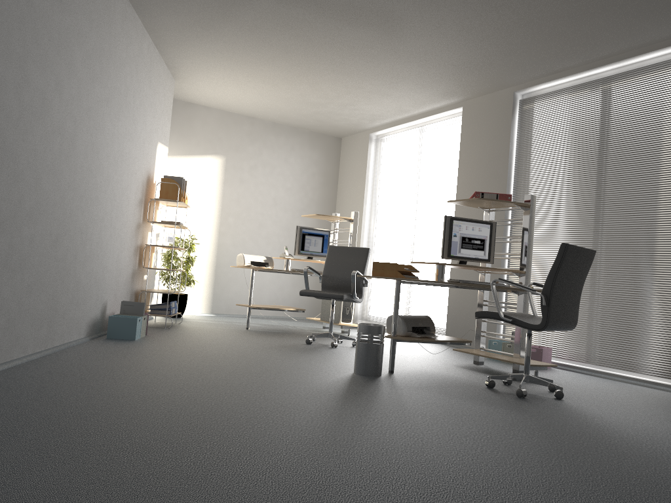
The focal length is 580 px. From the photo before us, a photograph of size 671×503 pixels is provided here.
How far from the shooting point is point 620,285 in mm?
5265

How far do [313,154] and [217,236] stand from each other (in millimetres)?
2074

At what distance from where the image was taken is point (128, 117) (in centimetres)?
547

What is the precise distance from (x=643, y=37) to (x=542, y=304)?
9.21 ft

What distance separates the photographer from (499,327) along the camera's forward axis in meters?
6.39

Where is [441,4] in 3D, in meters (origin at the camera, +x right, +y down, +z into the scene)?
(0.87, -2.02, 4.75)

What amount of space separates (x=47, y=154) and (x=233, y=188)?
4.83 meters

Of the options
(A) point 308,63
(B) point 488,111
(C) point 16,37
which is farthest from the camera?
(B) point 488,111

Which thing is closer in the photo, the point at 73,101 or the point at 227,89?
the point at 73,101

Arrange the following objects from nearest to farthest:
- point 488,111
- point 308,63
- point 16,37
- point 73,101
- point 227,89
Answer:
point 16,37, point 73,101, point 308,63, point 488,111, point 227,89

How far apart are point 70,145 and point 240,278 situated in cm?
467

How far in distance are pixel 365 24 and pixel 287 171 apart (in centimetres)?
400

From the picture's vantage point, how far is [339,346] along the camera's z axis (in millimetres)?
5944

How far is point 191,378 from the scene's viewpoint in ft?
11.7

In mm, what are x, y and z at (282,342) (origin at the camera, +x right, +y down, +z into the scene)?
(-534, 914, 5810)

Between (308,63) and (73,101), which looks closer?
(73,101)

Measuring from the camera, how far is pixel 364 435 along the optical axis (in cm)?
260

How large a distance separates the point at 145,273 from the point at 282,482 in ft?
16.9

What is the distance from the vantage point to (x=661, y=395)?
4.50 metres

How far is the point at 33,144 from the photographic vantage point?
3.54 m

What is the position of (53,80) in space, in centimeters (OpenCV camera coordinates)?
(-182, -110, 375)

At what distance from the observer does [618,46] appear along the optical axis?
524cm

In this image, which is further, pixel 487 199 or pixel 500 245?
pixel 500 245
